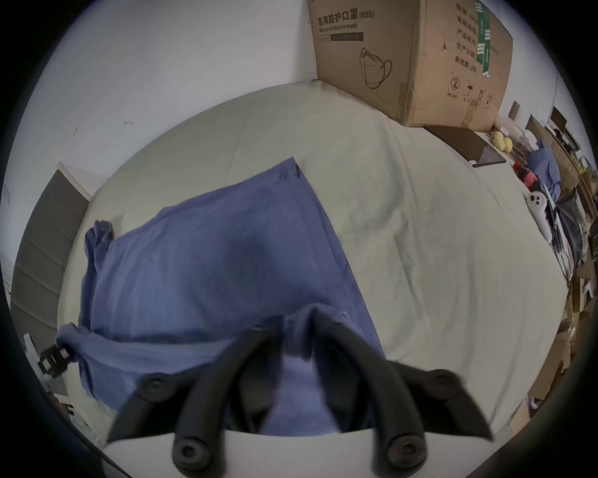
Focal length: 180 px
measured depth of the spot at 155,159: 16.2 inches
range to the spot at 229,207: 9.2 inches
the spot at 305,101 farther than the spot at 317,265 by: 9.4 inches
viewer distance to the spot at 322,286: 6.6 inches
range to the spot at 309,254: 7.3 inches
